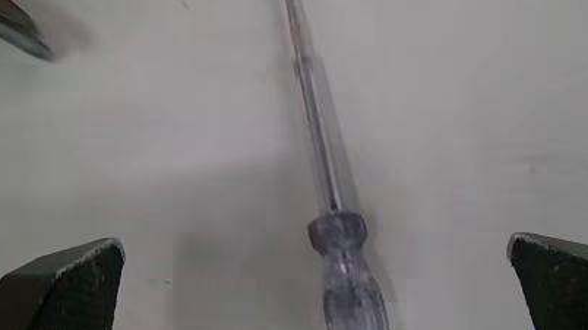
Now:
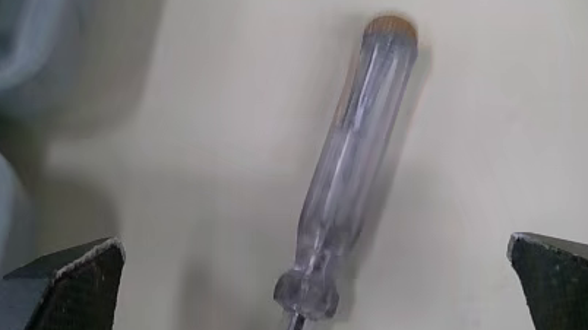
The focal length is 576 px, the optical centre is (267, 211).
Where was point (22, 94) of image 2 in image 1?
out of view
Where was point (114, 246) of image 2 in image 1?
on the gripper
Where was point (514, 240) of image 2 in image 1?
on the gripper
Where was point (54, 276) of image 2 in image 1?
on the gripper
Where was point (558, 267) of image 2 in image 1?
on the gripper
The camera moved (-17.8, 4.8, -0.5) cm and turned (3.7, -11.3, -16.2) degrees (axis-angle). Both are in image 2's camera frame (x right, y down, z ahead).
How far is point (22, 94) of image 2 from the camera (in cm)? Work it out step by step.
In image 1: out of view, so can't triangulate
Depth ≈ 12.0 cm
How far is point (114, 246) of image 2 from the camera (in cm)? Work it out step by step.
In image 1: it moves with the camera, so can't triangulate
Depth ≈ 10.0 cm
